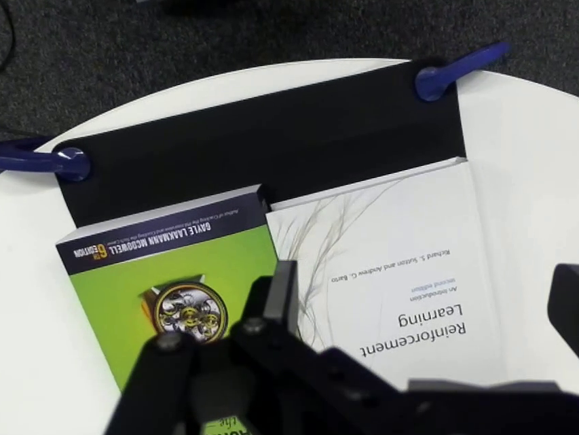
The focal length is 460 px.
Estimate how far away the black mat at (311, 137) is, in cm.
42.2
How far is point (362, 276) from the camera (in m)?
0.418
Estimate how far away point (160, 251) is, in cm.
39.6
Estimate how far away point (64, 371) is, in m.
0.476
